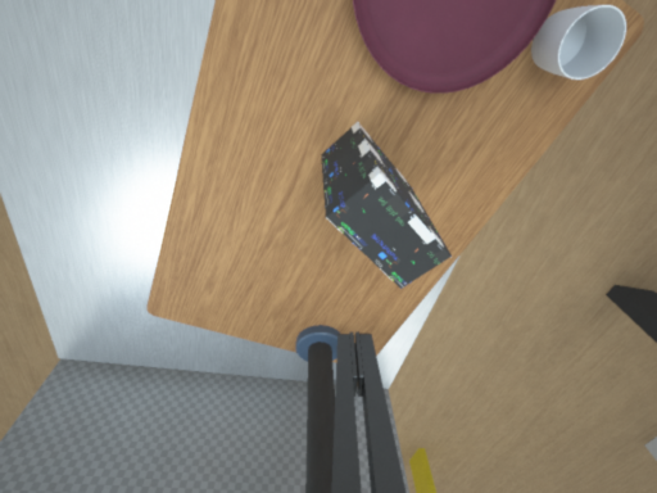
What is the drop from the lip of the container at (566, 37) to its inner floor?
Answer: 5 cm
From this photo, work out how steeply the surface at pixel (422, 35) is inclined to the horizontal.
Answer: 0 degrees
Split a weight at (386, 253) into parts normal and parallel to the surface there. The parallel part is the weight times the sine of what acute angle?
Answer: 0 degrees
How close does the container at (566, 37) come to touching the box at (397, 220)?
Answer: 19 cm
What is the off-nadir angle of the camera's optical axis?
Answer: 34 degrees
